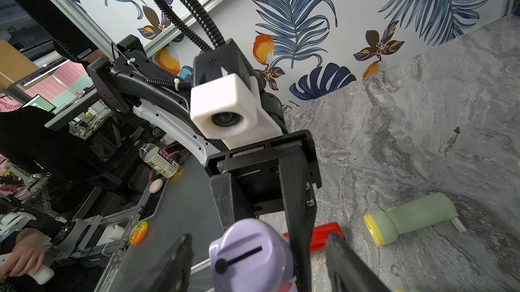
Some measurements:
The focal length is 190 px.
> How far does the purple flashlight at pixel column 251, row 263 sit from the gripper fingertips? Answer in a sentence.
From the fingertips, the distance to the purple flashlight at pixel column 251, row 263 comes to 0.4 in.
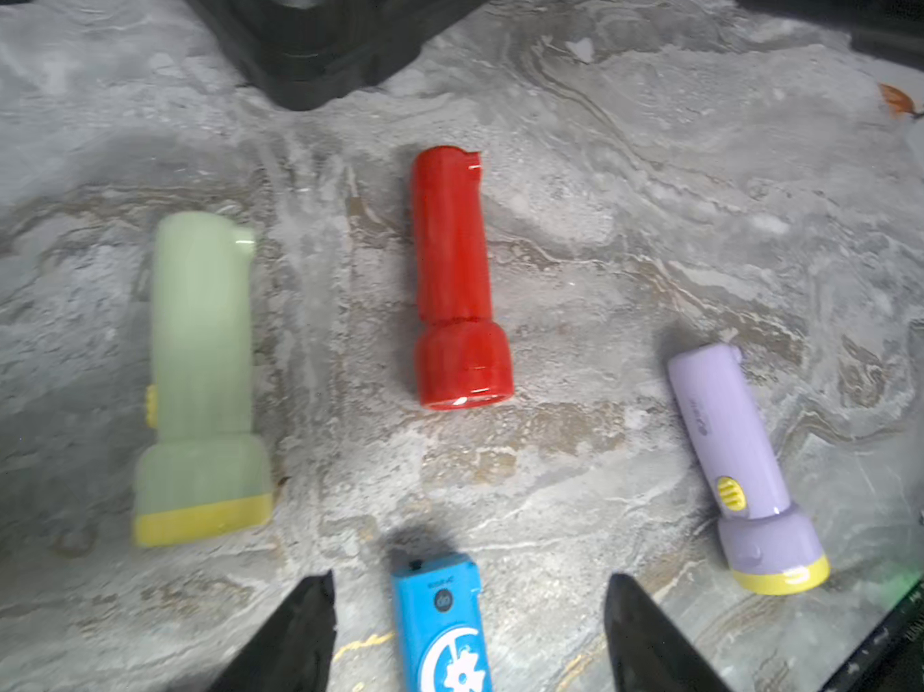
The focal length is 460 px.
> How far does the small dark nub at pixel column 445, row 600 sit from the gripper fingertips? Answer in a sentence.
From the fingertips, the distance to the small dark nub at pixel column 445, row 600 comes to 4.1 in.
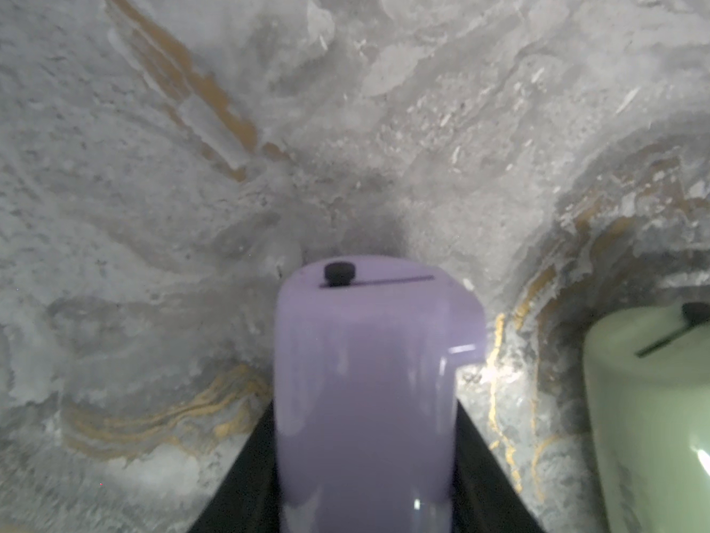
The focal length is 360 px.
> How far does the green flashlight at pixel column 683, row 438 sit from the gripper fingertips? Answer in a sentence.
From the fingertips, the distance to the green flashlight at pixel column 683, row 438 comes to 2.8 in.
